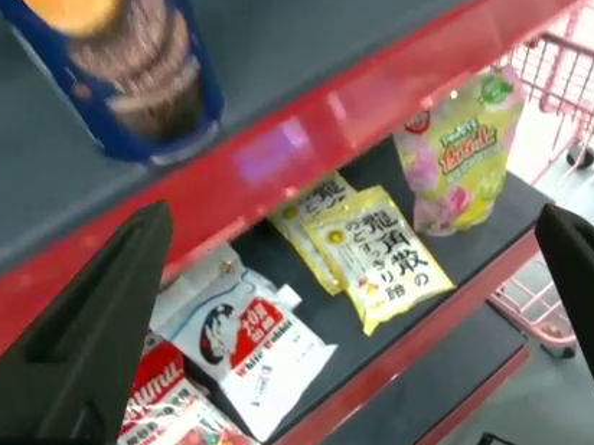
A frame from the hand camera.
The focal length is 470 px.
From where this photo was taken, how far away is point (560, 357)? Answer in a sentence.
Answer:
It's roughly 100 centimeters from the lens.
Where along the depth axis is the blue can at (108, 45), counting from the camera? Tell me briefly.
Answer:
Estimated at 17 centimeters.
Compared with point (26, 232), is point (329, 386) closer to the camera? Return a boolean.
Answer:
false
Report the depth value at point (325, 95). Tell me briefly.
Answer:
Roughly 23 centimeters.
